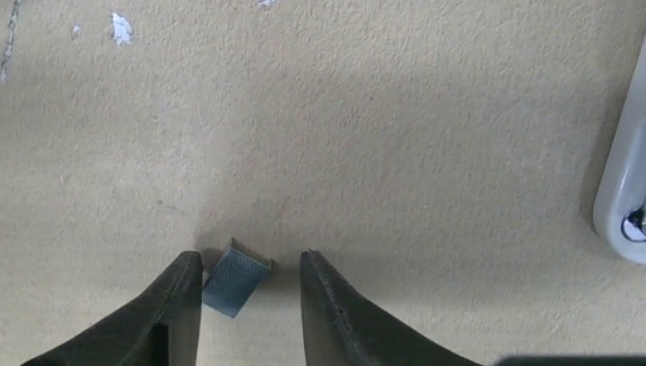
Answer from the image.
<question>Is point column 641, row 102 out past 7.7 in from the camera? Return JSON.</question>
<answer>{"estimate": false}</answer>
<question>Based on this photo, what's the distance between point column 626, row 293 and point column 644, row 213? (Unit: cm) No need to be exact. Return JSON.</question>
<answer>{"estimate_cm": 3}</answer>
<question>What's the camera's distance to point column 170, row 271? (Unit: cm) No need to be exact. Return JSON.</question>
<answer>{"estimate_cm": 12}</answer>
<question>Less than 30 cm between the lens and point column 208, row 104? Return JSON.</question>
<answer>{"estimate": true}</answer>
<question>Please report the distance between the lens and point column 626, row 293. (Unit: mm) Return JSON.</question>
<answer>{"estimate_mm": 158}</answer>
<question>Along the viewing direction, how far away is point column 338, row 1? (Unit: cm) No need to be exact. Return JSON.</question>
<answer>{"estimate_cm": 13}</answer>
